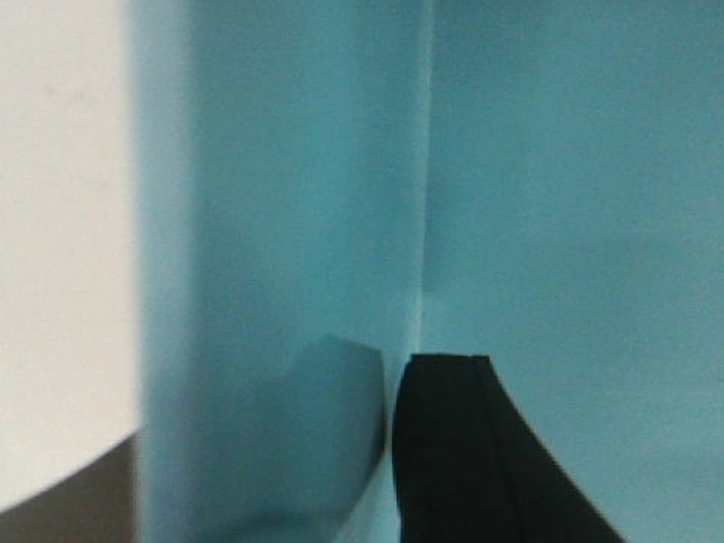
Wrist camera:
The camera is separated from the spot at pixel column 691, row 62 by 15.3 centimetres.
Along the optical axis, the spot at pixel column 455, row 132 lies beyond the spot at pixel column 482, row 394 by 6.3 centimetres.
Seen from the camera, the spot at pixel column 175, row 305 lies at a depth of 16.1 centimetres.
